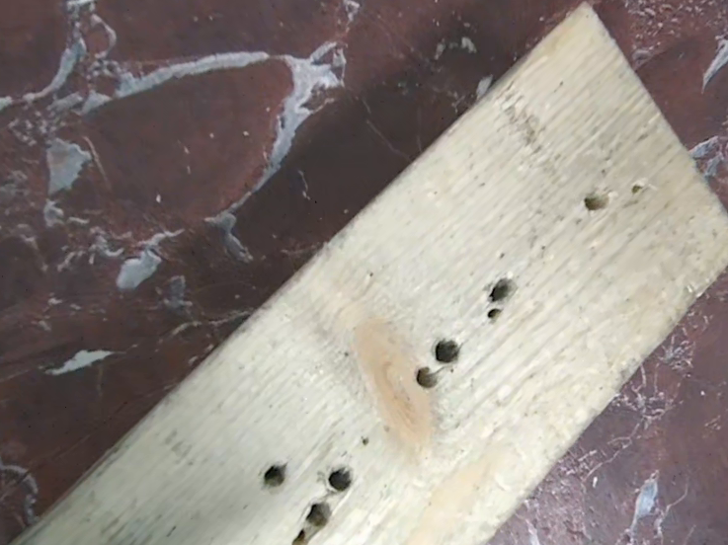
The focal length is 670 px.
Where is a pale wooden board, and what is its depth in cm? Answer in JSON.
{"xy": [167, 539], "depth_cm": 14.9}
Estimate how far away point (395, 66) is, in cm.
20.4
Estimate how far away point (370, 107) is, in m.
0.202
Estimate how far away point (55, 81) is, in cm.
17.8
